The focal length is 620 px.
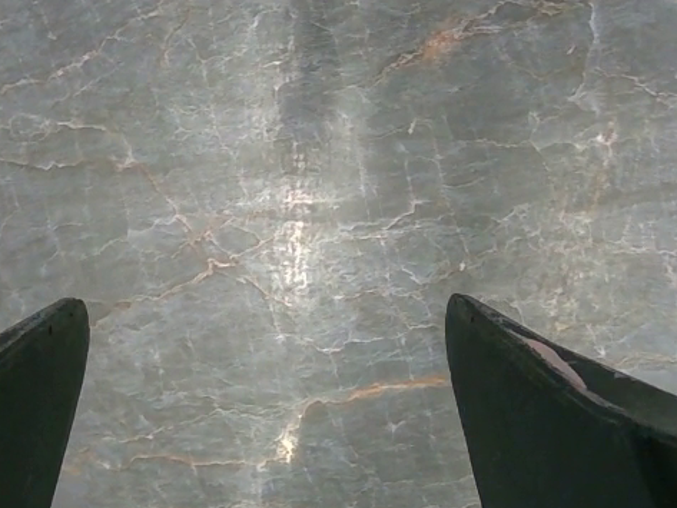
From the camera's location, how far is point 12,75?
0.940 ft

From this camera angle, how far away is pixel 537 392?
101mm

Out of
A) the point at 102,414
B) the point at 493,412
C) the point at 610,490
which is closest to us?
the point at 610,490

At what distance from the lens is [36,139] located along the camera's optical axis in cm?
29.8

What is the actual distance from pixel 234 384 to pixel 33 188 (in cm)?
15.1

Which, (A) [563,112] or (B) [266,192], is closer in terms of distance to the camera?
(A) [563,112]

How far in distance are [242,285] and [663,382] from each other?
0.696 ft

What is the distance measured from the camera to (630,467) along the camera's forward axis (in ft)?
0.253

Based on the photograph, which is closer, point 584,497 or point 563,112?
point 584,497

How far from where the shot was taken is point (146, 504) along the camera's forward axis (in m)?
0.381

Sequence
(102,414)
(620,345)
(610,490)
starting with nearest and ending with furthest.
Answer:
(610,490) < (620,345) < (102,414)

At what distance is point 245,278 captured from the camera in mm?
318

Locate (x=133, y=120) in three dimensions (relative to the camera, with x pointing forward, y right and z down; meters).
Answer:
(0.291, -0.100, -0.065)

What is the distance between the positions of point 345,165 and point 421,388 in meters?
0.126

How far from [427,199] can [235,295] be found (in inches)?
4.31

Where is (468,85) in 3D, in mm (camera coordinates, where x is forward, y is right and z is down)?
(275, 56, -74)

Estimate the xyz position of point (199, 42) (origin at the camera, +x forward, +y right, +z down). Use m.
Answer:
(0.275, -0.064, -0.097)

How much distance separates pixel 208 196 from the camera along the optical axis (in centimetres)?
30.3

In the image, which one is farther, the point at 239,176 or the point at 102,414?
the point at 102,414

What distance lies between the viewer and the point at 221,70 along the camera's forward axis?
0.916 ft

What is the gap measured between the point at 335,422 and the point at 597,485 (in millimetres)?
271

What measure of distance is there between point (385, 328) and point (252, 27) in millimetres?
160

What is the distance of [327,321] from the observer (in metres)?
0.323
